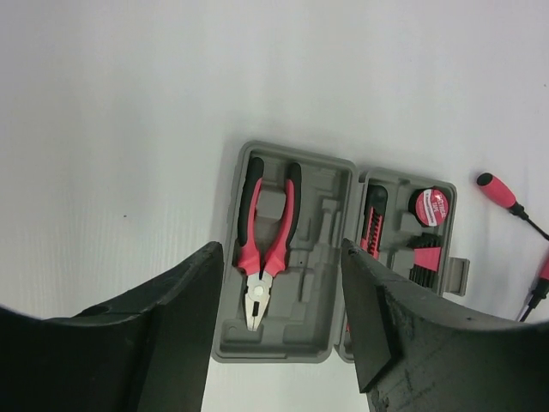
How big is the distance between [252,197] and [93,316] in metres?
0.232

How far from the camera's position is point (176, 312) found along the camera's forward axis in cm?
8.6

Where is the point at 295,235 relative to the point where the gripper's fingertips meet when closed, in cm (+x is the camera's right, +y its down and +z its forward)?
(1.5, 0.9, 17.3)

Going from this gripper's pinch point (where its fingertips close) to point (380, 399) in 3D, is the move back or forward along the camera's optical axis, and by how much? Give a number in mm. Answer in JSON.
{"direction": "back", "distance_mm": 62}

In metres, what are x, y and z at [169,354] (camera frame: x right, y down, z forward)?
(-0.027, 0.036, 0.081)

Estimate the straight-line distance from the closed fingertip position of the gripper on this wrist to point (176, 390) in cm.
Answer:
7.4

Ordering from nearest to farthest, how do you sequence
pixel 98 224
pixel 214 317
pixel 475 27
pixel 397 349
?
pixel 397 349 → pixel 214 317 → pixel 98 224 → pixel 475 27

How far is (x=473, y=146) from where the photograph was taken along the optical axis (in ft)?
1.332

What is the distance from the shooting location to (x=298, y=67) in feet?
1.092

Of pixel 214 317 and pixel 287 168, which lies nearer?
pixel 214 317

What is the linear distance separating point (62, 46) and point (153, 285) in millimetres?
273

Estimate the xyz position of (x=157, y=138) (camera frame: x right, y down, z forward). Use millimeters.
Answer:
(-107, -60, 295)

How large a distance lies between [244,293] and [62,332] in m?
0.268

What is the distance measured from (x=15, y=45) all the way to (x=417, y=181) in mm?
383

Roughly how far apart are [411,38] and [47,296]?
0.440 meters

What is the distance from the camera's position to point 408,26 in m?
0.371

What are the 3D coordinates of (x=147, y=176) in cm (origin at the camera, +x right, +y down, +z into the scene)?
(-11.5, -2.7, 29.4)

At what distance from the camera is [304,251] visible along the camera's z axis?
0.326 metres

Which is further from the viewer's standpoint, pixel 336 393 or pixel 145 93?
pixel 336 393

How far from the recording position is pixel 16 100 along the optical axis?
262 mm

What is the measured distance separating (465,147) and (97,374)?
0.442 meters

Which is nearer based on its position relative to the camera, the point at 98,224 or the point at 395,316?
the point at 395,316

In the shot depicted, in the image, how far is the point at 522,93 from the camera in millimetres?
428

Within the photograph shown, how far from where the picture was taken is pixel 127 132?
0.944ft

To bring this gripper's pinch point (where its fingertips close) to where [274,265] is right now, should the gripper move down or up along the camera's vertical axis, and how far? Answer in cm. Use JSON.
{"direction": "down", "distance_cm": 3.5}

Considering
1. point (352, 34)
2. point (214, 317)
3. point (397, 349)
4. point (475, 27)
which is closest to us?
point (397, 349)

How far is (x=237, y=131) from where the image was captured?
12.48 inches
